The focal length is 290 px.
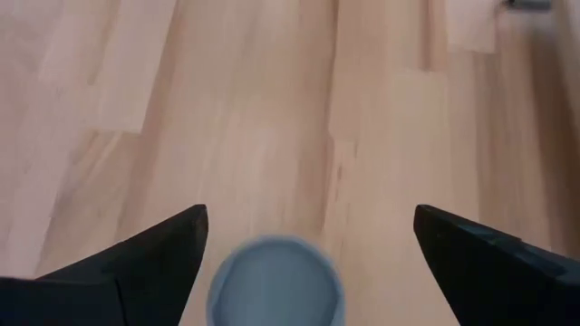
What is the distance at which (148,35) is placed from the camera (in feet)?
0.783

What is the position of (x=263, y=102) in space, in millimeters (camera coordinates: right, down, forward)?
(-19, -47, 226)

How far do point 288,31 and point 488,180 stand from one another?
7.58 inches

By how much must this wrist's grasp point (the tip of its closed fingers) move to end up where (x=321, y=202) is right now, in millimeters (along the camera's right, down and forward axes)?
(13, 8, 98)

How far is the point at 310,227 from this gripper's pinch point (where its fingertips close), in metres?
0.097

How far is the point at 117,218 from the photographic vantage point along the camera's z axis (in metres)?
0.201

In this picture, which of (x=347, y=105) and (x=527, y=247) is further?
(x=347, y=105)

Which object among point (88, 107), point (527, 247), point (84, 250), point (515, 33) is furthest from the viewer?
point (515, 33)

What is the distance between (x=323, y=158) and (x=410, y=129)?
7.1 cm

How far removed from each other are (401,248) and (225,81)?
17.8 cm

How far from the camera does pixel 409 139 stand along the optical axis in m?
0.220

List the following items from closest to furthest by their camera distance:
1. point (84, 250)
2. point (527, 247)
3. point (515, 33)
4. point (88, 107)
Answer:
point (527, 247) → point (84, 250) → point (88, 107) → point (515, 33)

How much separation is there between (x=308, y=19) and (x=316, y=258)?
197 mm

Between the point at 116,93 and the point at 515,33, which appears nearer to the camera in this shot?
the point at 116,93

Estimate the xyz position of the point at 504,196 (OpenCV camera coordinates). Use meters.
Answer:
(0.156, 0.023, 0.211)

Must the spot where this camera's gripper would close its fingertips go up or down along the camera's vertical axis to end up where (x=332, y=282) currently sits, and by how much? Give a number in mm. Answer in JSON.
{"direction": "down", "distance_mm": 38}

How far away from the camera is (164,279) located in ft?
0.246

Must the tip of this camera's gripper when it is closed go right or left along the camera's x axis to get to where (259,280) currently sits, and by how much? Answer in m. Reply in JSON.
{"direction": "left", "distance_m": 0.024}

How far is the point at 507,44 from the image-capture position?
0.800ft

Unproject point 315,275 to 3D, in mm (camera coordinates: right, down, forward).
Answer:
(13, 54, 142)

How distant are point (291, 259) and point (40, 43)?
0.863 feet

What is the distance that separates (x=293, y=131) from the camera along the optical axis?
8.67 inches

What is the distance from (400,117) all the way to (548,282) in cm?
18.0

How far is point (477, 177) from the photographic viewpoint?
0.703ft

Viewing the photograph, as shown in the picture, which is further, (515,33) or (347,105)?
(515,33)

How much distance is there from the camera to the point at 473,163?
0.217m

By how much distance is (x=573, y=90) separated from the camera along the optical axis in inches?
7.62
